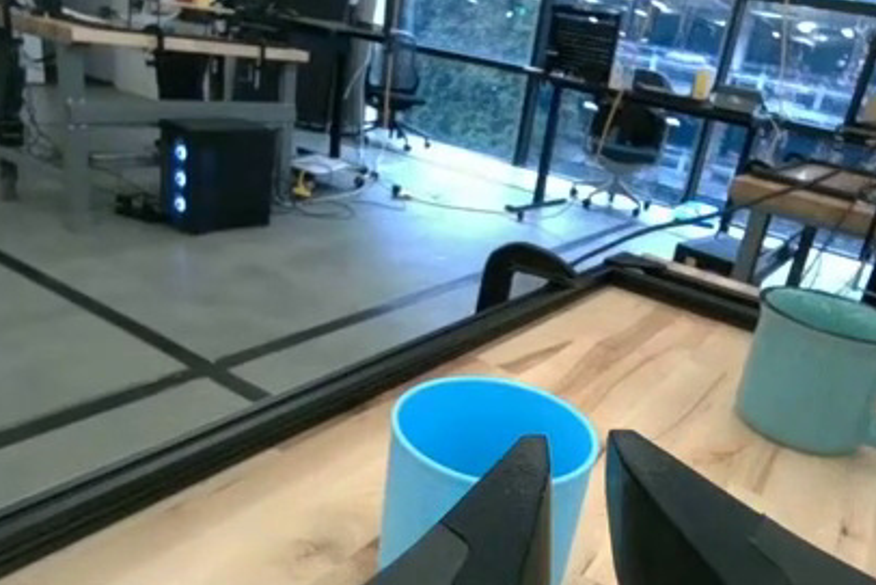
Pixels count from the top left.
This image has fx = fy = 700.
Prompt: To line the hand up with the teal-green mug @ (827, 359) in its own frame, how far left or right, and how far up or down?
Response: 8.3 inches right, then 4.8 inches down.

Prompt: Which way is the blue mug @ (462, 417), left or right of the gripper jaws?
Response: Left.

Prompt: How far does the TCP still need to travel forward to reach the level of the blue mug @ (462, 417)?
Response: 7.8 inches.

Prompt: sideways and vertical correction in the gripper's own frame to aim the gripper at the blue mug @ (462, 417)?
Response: 1.3 inches left, then 3.5 inches down.

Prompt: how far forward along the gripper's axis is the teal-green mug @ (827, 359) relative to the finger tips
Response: 14.1 inches.

